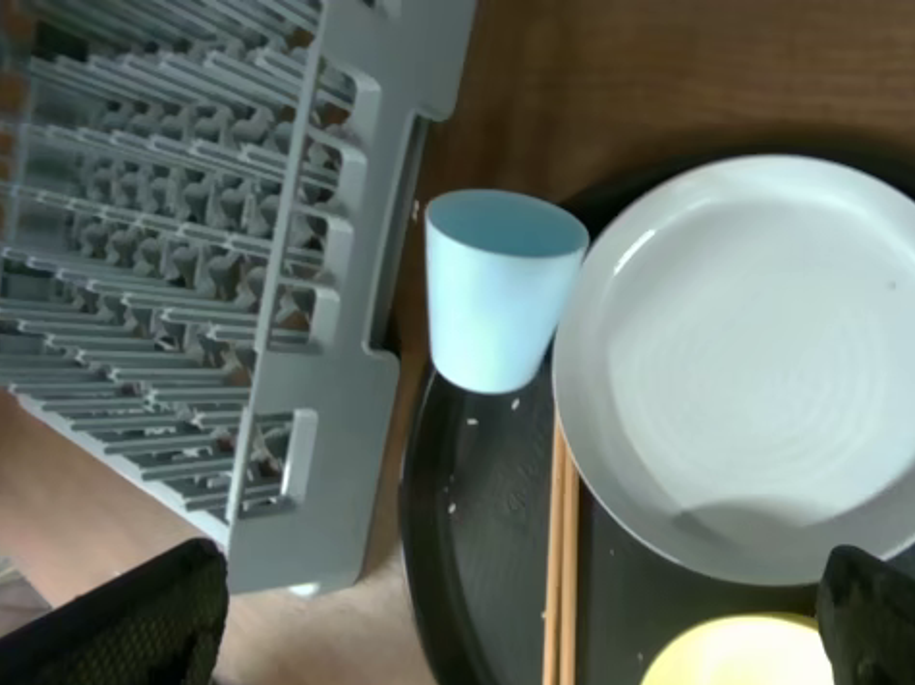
plate in frame: true
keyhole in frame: false
